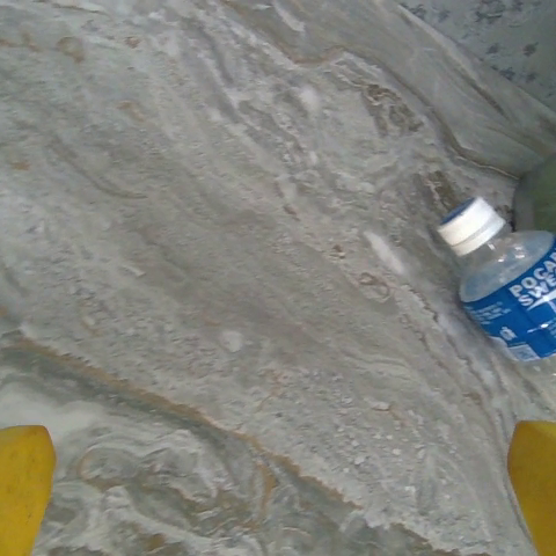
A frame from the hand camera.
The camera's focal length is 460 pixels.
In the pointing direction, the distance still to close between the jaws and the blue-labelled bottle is 0.14 meters.
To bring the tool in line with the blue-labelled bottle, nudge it right.
